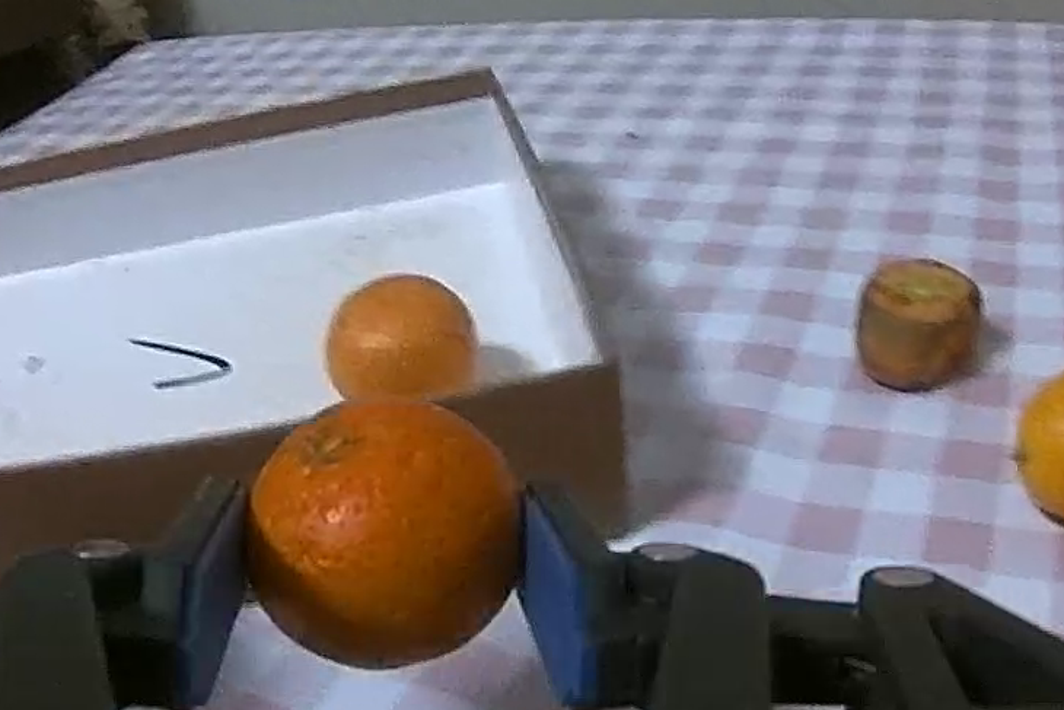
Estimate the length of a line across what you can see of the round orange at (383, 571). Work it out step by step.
Actual size ≈ 3.4 cm
Edges: (383, 401), (383, 666)
Apparent size = 666 - 401 = 265 px
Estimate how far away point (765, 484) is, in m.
0.232
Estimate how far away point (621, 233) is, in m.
0.359
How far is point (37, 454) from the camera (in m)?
0.299
